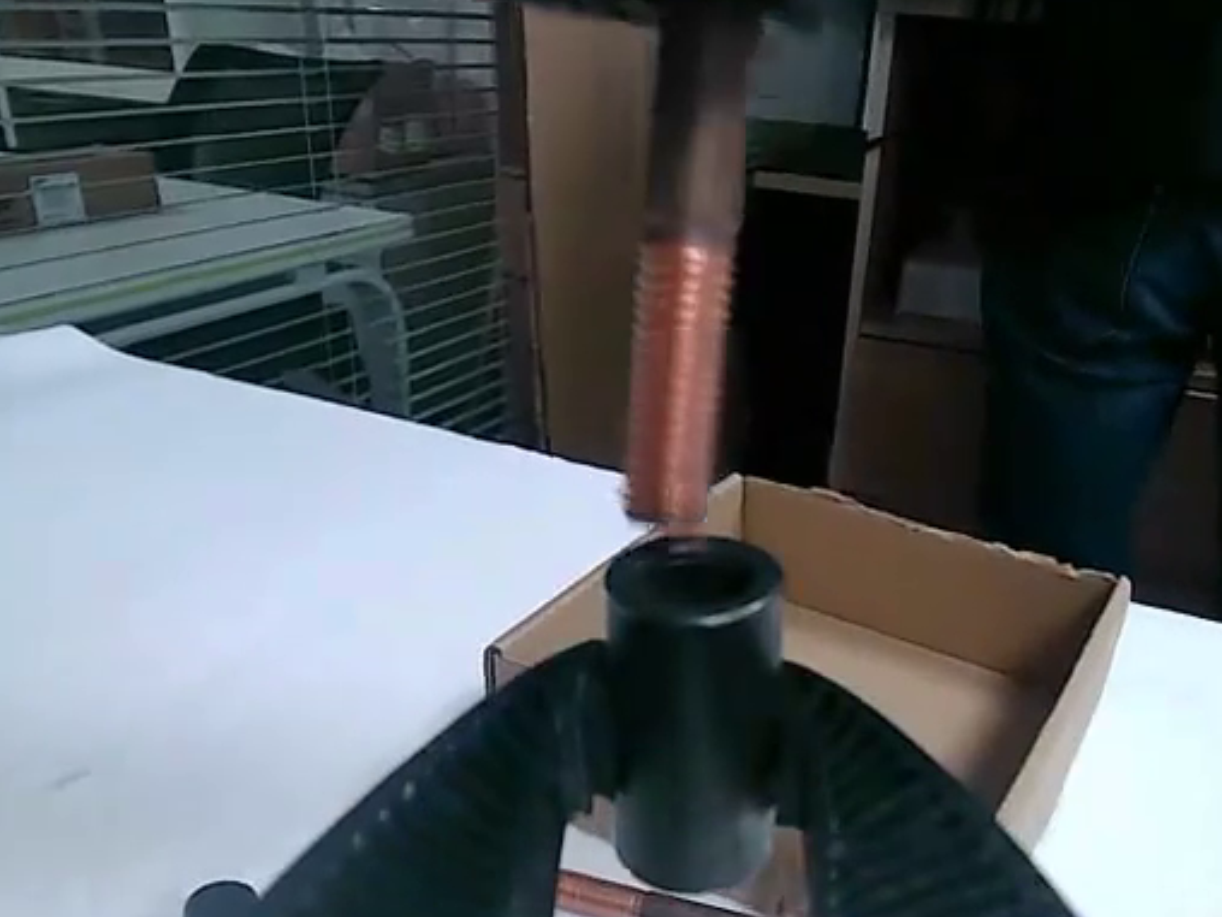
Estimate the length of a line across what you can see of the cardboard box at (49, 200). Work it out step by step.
Actual span ≈ 6.5 cm
Edge pixels: (42, 154), (53, 227)
Span in pixels = sqrt((53 - 42)^2 + (227 - 154)^2) = 74 px
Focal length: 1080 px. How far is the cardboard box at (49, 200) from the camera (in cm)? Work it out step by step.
Distance = focal length * actual span / span in pixels = 1080 * 6.5 / 74 = 94.9 cm
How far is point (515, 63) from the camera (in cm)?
98.2
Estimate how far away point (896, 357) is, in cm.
110.7
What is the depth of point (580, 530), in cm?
49.8
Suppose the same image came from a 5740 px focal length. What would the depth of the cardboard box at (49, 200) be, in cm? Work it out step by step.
Distance = focal length * actual span / span in pixels = 5740 * 6.5 / 74 = 504.2 cm
